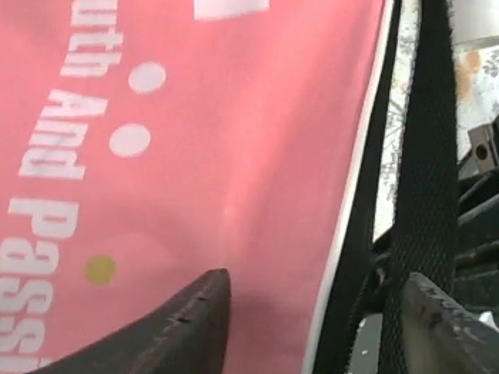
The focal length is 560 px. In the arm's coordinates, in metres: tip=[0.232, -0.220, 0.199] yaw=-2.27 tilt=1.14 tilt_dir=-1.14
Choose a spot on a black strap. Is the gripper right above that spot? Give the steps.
Black strap: pixel (424, 234)
Where the gripper would land: (258, 282)
Offset right in the image: about 0.025 m
Offset up in the image: about 0.013 m
Image right, in the arm's axes = (cos(yaw), sin(yaw)) = (cos(-2.27), sin(-2.27)) = (-0.644, -0.765)
Image up, in the arm's axes = (-sin(yaw), cos(yaw)) = (0.765, -0.644)
Move = offset right * image right + offset up * image up = 0.025 * (-0.644, -0.765) + 0.013 * (0.765, -0.644) = (-0.006, -0.027) m
Target = tip + move = (0.232, -0.220) + (-0.006, -0.027) = (0.226, -0.247) m
Length of the move = sqrt((-0.006)^2 + (-0.027)^2) = 0.028 m
Lined up (within 0.02 m)? 0.028 >= 0.02, so no
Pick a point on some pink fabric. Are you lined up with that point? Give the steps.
Pink fabric: pixel (87, 191)
Where the gripper would land: (258, 282)
Offset right in the image: about -0.037 m
Offset up in the image: about 0.027 m
Image right, in the arm's axes = (cos(yaw), sin(yaw)) = (cos(-2.27), sin(-2.27)) = (-0.644, -0.765)
Image up, in the arm's axes = (-sin(yaw), cos(yaw)) = (0.765, -0.644)
Move = offset right * image right + offset up * image up = -0.037 * (-0.644, -0.765) + 0.027 * (0.765, -0.644) = (0.044, 0.011) m
Target = tip + move = (0.232, -0.220) + (0.044, 0.011) = (0.276, -0.209) m
Length of the move = sqrt(0.044^2 + 0.011^2) = 0.045 m
Lined up (within 0.02 m)? 0.045 >= 0.02, so no
